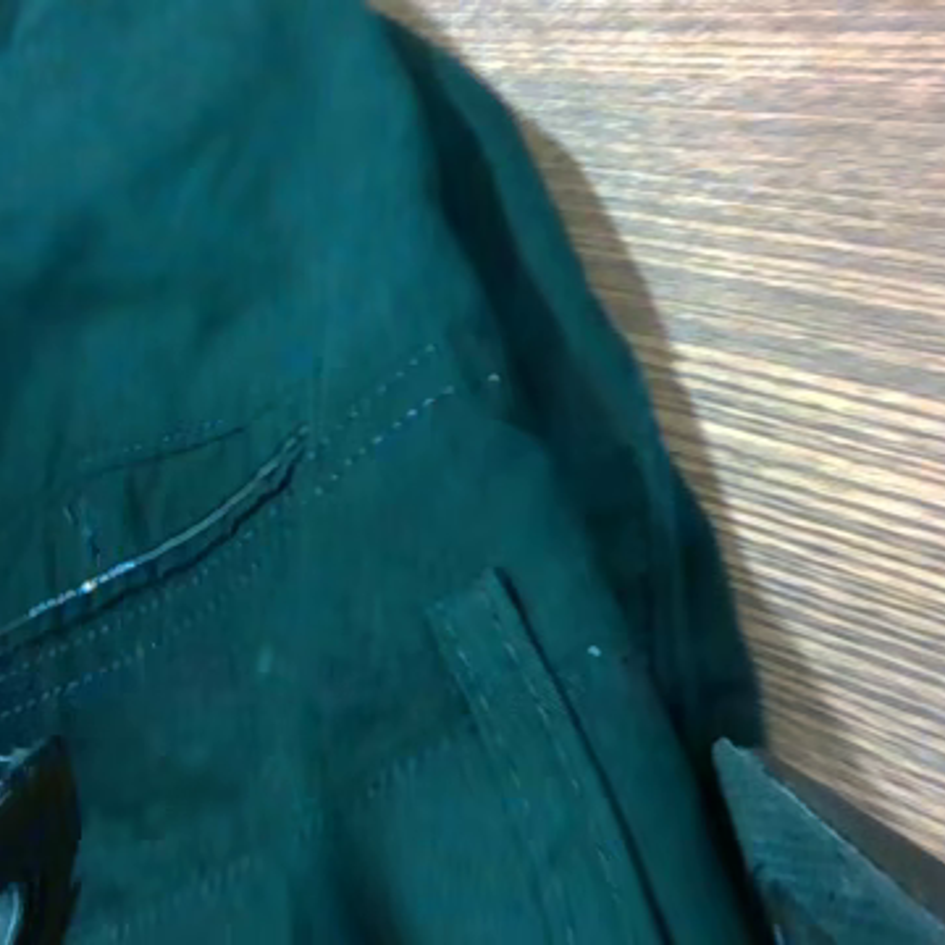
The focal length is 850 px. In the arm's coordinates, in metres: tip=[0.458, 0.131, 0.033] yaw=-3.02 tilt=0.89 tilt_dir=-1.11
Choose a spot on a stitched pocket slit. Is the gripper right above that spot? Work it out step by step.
Stitched pocket slit: pixel (182, 536)
Going straight down, the gripper lands at: (492, 792)
Offset right in the image ≈ -0.065 m
Offset up in the image ≈ 0.048 m
Image right, in the arm's axes = (cos(yaw), sin(yaw)) = (cos(-3.02), sin(-3.02)) = (-0.993, -0.121)
Image up, in the arm's axes = (-sin(yaw), cos(yaw)) = (0.121, -0.993)
Move = offset right × image right + offset up × image up = -0.065 × (-0.993, -0.121) + 0.048 × (0.121, -0.993) = (0.070, -0.040) m
Target = tip + move = (0.458, 0.131) + (0.070, -0.040) = (0.528, 0.091) m
Length of the move = √(0.070² + (-0.040)²) = 0.081 m
Lined up (within 0.02 m)? 0.081 ≥ 0.02, so no
